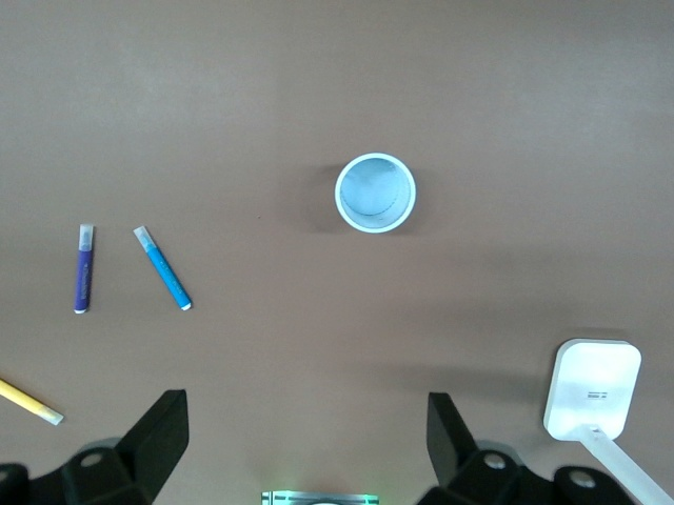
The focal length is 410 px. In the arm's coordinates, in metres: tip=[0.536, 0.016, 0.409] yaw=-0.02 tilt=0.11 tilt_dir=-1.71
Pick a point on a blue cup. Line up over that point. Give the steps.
Blue cup: pixel (374, 190)
Spot straight below the gripper: (332, 232)
Error right in the image ≈ 0.058 m
Error up in the image ≈ 0.057 m
Image right, in the arm's axes = (cos(yaw), sin(yaw)) = (cos(-0.02), sin(-0.02)) = (1.000, -0.020)
Image up, in the arm's axes = (-sin(yaw), cos(yaw)) = (0.020, 1.000)
Move = error right · image right + error up · image up = 0.058 · (1.000, -0.020) + 0.057 · (0.020, 1.000) = (0.059, 0.056) m
Goal = tip + move = (0.536, 0.016) + (0.059, 0.056) = (0.595, 0.072) m
Distance to move = √(0.059² + 0.056²) = 0.081 m
Already lined up (within 0.02 m)? 0.081 ≥ 0.02, so no
